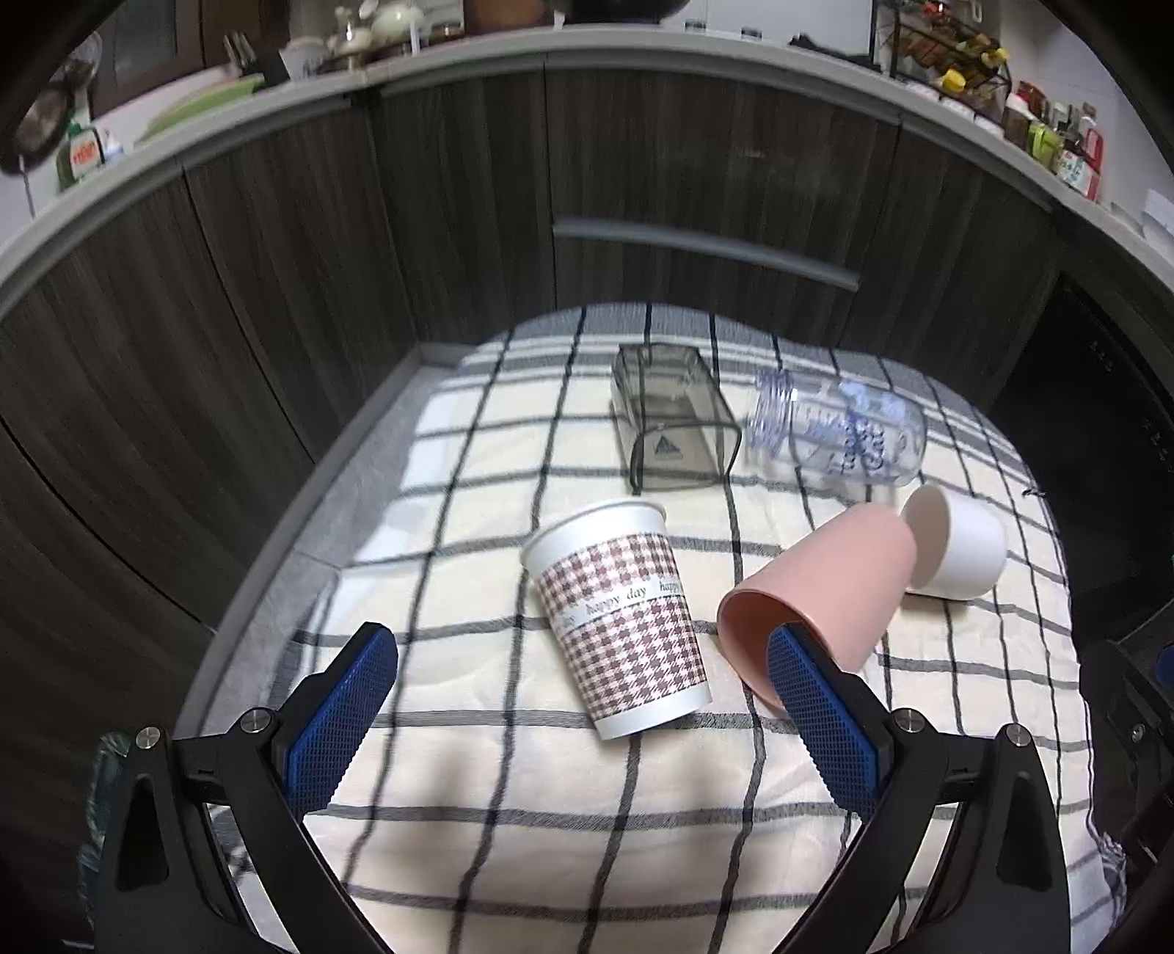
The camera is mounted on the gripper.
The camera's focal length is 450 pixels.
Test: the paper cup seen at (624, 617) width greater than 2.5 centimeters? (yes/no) yes
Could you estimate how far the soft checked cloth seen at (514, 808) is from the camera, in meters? 0.168 meters
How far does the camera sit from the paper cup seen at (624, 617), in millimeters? 170 millimeters
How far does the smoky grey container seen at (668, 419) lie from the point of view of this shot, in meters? 0.242 meters
